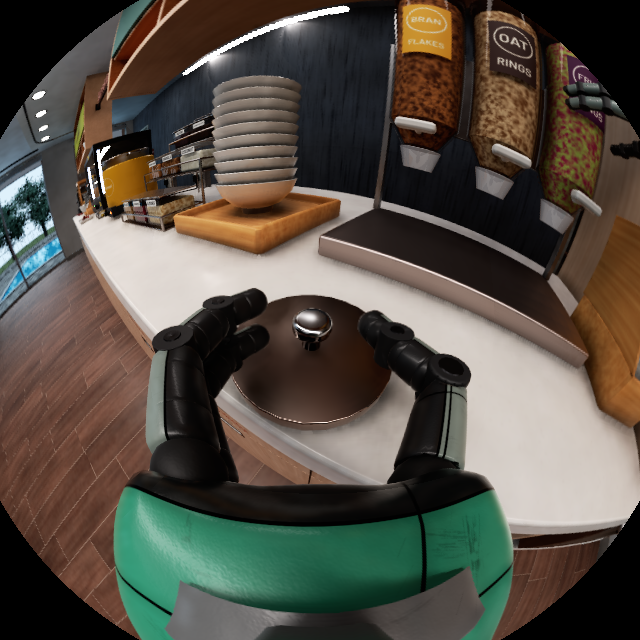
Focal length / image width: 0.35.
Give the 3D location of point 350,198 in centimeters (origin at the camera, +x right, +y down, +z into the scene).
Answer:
(9.7, -38.8, 63.0)

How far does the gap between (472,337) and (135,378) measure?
1.640 m

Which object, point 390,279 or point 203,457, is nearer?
point 203,457

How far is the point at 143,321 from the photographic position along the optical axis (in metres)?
0.181

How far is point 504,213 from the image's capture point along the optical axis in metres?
1.157

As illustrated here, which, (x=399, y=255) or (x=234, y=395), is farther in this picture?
(x=399, y=255)

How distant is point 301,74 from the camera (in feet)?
3.719

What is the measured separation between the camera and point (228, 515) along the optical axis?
0.022 metres

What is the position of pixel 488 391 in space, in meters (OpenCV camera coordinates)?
(0.140, 0.060, 0.141)

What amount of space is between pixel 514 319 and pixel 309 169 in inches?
85.99

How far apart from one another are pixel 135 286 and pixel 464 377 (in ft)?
1.128

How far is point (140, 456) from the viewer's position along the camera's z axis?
0.715 meters

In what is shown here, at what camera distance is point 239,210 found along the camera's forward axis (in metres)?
0.391

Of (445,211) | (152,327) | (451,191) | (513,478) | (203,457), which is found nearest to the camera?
(203,457)

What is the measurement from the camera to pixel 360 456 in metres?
0.109

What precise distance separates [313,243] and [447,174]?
5.556ft

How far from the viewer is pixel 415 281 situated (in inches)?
9.31

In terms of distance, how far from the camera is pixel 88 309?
147.2 cm

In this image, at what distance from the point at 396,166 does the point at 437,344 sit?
184.6cm

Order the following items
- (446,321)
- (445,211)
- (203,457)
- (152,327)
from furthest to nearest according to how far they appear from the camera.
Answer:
(445,211)
(446,321)
(152,327)
(203,457)

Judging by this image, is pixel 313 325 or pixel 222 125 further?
pixel 222 125

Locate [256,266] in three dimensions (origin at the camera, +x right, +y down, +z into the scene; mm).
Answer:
(-78, -66, 259)

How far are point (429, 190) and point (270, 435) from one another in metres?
1.921
